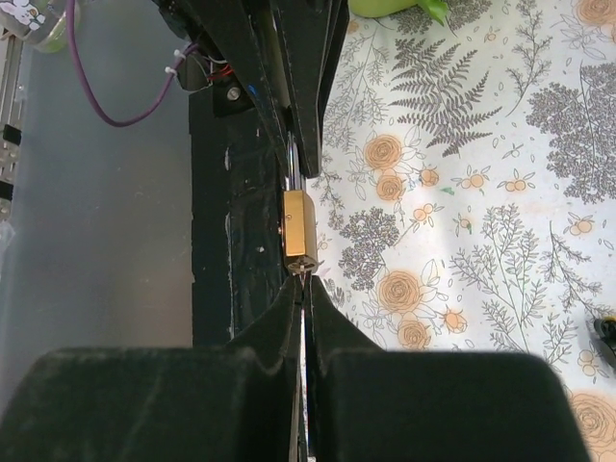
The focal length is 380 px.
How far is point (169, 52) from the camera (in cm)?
57.2
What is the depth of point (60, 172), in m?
0.609
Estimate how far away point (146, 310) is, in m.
0.472
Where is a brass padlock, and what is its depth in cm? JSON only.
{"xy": [298, 206], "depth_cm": 14.0}
